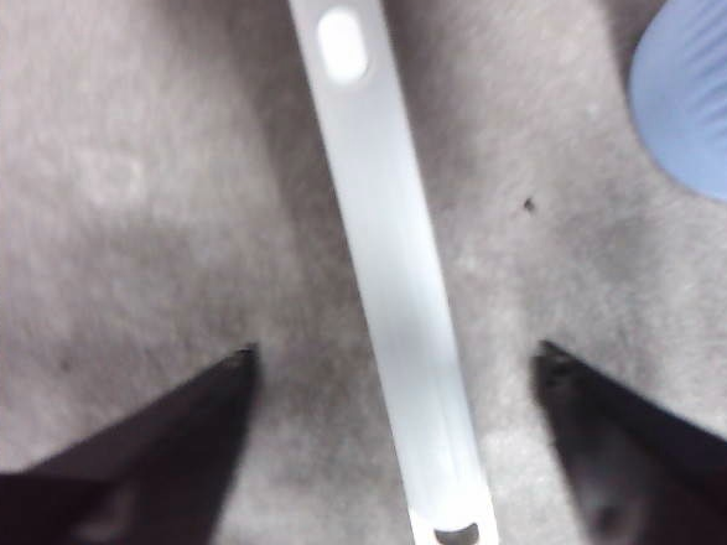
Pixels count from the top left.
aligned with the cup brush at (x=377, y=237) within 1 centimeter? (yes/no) No.
